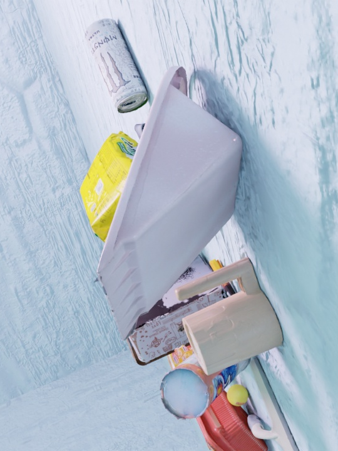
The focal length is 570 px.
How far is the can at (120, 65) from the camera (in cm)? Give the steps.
Edge pixels: (97, 21), (136, 109)
True span across the view ≈ 15.7 cm
Span in pixels = √((136 - 97)² + (109 - 21)²) = 96 px
Distance = focal length × true span / span in pixels = 570 × 15.7 / 96 = 93.2 cm
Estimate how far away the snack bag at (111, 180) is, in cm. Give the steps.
Edge pixels: (126, 133), (92, 231)
True span across the view ≈ 18.8 cm
Span in pixels = √((126 - 92)² + (231 - 133)²) = 104 px
Distance = focal length × true span / span in pixels = 570 × 18.8 / 104 = 103.0 cm
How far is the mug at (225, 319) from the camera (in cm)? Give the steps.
Edge pixels: (209, 272), (246, 359)
True span across the view ≈ 12.0 cm
Span in pixels = √((246 - 209)² + (359 - 272)²) = 95 px
Distance = focal length × true span / span in pixels = 570 × 12.0 / 95 = 72.0 cm
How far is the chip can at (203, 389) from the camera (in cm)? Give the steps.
Edge pixels: (246, 360), (191, 418)
True span across the view ≈ 11.6 cm
Span in pixels = √((246 - 191)² + (418 - 360)²) = 80 px
Distance = focal length × true span / span in pixels = 570 × 11.6 / 80 = 82.7 cm
